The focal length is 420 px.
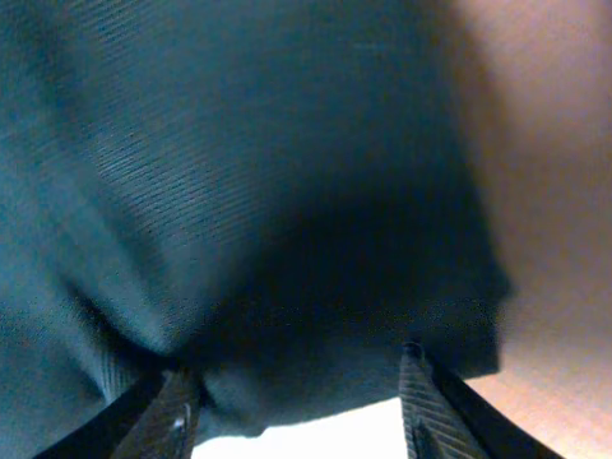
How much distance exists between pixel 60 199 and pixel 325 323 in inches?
2.49

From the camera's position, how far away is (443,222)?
0.272 ft

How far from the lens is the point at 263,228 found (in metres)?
0.084

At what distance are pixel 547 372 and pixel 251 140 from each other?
89 millimetres

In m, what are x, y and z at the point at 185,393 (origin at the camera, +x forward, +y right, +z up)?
(0.083, -0.024, -0.033)

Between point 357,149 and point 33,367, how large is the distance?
9.6 centimetres

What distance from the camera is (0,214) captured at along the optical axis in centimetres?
9.2

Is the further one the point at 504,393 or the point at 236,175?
the point at 504,393

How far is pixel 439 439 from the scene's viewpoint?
0.234 feet

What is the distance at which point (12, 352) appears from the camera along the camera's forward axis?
102 mm

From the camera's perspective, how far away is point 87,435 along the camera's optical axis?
5.7 centimetres

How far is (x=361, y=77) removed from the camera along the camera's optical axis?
7.6 centimetres

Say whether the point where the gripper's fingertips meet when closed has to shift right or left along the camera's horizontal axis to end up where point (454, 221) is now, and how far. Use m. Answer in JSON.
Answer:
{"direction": "right", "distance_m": 0.032}

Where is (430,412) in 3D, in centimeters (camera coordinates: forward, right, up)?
(7.5, 2.2, -3.3)

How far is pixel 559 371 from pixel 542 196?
44mm

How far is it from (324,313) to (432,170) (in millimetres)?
37

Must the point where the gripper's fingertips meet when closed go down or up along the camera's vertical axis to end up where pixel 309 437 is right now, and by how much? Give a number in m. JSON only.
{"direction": "down", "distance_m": 0.022}

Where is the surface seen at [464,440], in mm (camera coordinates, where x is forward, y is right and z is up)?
(61, 23, -31)

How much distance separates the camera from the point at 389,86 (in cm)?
7.6

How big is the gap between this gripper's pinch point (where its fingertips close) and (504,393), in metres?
0.052

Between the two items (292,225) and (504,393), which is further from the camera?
(504,393)

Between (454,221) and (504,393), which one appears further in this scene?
(504,393)

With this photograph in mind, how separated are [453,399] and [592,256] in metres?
0.051

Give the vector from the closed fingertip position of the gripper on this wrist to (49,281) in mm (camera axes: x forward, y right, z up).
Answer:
(0, -58, 22)

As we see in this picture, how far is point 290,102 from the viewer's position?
0.077 m
